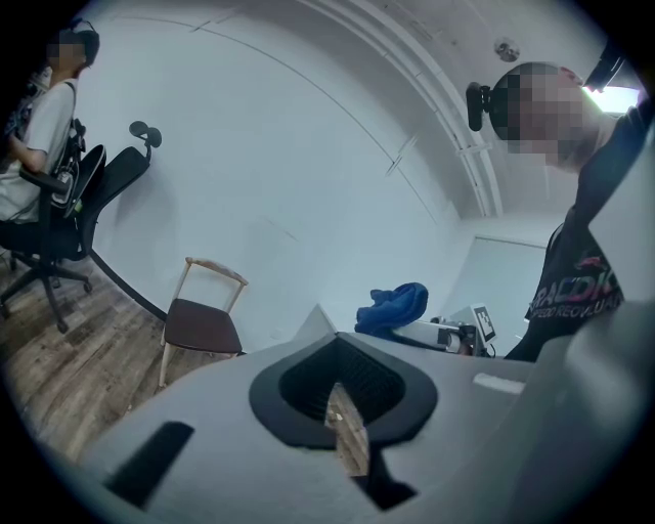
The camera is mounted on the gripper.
the spot at pixel column 430, row 201 range from camera = 151cm
camera depth of the spot at pixel column 282, row 201 = 99cm
the spot at pixel column 264, row 146 z distance from camera = 86cm
the spot at pixel column 457, row 174 distance from viewpoint = 168cm
line length the spot at pixel column 450, row 266 to the spot at pixel column 341, row 321 = 156cm
the spot at pixel column 384, row 324 → the spot at pixel column 457, row 174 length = 269cm
